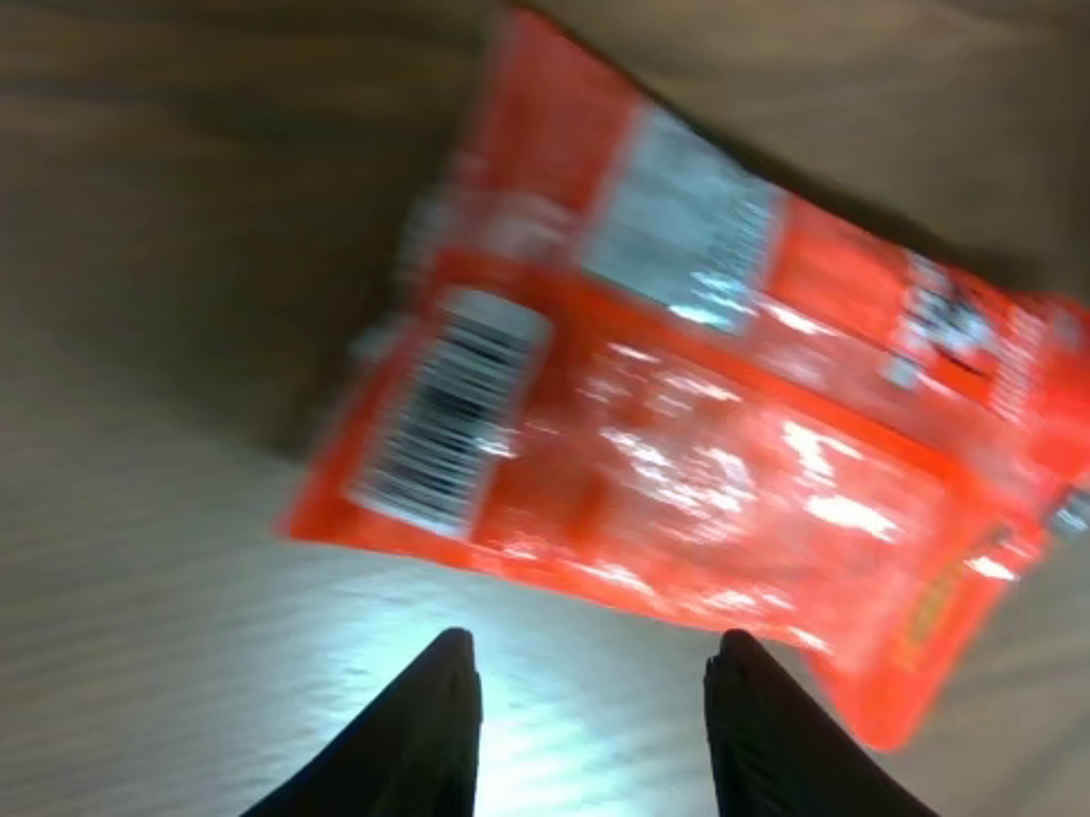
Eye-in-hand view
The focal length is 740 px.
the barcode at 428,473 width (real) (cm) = 1.8
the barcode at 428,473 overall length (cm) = 4.2
